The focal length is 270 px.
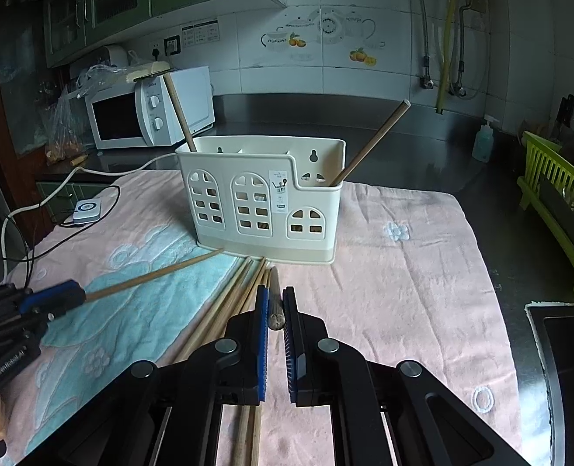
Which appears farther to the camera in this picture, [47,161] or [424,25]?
[47,161]

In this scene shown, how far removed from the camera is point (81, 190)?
2.527 feet

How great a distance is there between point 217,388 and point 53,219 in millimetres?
1420

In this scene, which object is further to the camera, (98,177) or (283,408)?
(98,177)

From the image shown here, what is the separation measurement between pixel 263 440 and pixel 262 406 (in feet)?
0.105

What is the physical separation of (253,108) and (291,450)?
1.081 m

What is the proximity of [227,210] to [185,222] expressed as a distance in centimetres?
14.6

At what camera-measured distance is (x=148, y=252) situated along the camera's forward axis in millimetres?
361

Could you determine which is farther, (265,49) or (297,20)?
(265,49)

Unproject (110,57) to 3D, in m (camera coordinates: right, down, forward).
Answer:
(-0.752, -0.759, 0.789)

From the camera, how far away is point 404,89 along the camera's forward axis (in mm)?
825

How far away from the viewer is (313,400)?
0.067 m

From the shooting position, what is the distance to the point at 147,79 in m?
0.653

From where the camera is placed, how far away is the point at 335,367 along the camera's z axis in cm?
7.2

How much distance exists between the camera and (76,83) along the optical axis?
2.750 ft

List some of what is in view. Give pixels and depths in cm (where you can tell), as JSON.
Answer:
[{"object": "green dish rack", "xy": [570, 209]}, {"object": "cream utensil holder", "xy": [262, 201], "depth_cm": 29.7}, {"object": "white microwave", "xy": [150, 109], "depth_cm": 71.0}, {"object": "wooden chopstick", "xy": [150, 277], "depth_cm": 31.9}, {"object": "towel", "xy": [404, 279], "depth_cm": 31.0}]

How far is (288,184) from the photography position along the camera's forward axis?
0.278 metres

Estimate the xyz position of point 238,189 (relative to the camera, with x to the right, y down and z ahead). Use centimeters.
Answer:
(-5.3, -4.8, 29.5)
